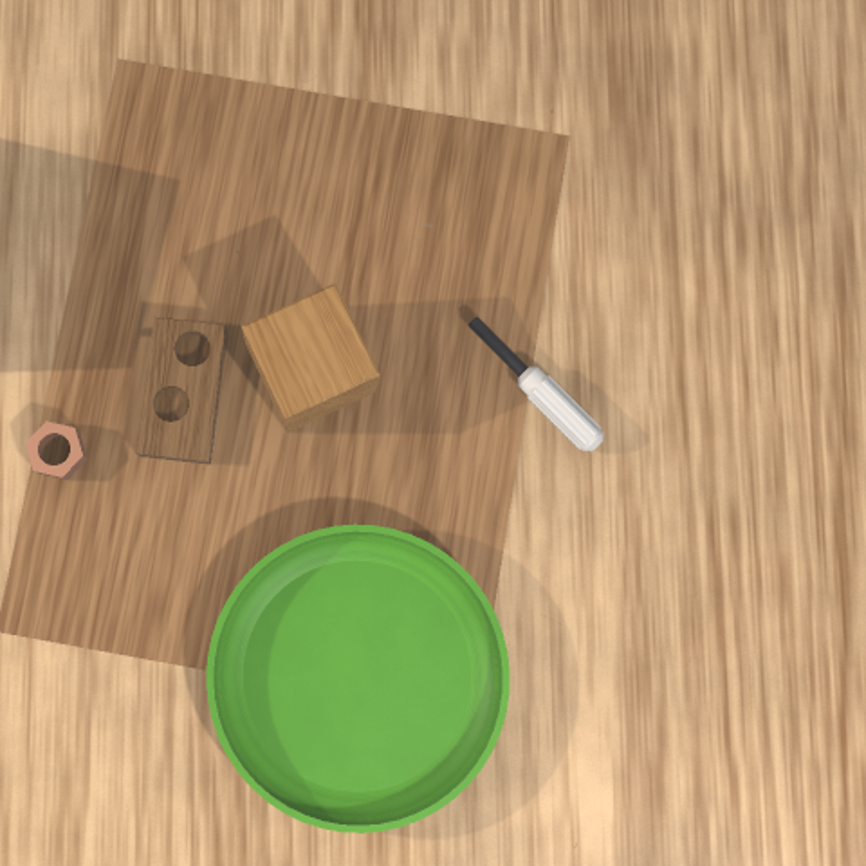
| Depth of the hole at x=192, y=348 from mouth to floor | 0.9 centimeters |
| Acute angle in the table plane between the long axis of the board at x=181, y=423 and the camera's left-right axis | 84 deg |
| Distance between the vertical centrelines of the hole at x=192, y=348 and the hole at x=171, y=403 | 3.0 centimeters |
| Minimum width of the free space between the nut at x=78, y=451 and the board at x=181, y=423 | 2.6 centimeters |
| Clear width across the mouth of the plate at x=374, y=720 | 13.9 centimeters |
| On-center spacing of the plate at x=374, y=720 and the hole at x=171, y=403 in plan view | 16.3 centimeters |
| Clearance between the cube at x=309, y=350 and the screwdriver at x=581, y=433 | 5.6 centimeters |
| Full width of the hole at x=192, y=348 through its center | 1.8 centimeters |
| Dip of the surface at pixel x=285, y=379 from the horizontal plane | 0 deg |
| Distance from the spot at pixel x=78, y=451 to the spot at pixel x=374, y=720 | 19.7 centimeters |
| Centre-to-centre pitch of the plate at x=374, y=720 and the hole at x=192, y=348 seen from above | 18.2 centimeters |
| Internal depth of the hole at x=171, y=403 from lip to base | 0.6 centimeters |
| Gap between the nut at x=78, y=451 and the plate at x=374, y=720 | 10.0 centimeters |
